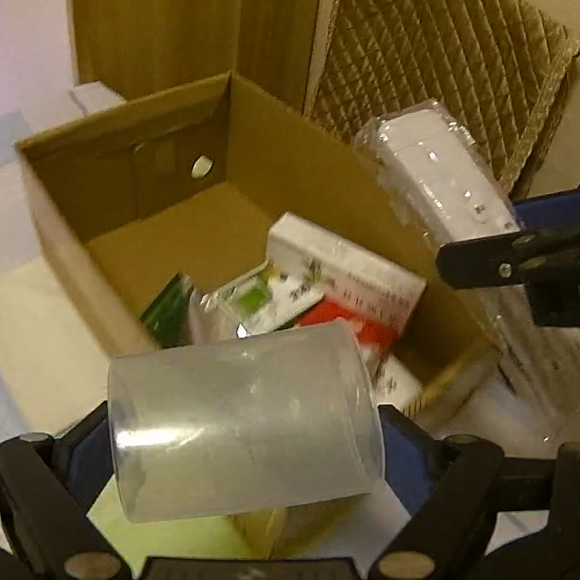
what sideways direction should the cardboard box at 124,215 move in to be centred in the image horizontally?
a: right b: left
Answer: a: right
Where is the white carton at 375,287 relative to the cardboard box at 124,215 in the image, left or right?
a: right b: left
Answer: a: right
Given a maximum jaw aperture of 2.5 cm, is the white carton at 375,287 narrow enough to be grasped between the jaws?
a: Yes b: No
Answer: b: No
